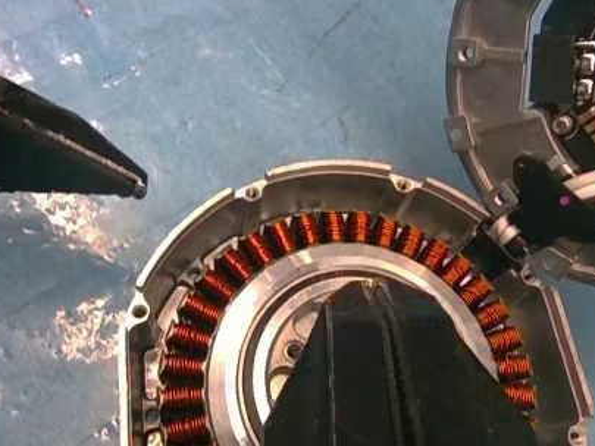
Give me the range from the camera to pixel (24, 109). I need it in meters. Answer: Its depth is about 0.107 m.
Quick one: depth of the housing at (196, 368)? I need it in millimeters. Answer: The housing at (196, 368) sits about 114 mm away.
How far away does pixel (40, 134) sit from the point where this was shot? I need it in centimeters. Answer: Estimated at 10.8 cm.
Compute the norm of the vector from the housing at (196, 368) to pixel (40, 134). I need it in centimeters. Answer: 5.4 cm
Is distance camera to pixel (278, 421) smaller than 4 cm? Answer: No.
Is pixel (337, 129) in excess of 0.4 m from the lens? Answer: No.
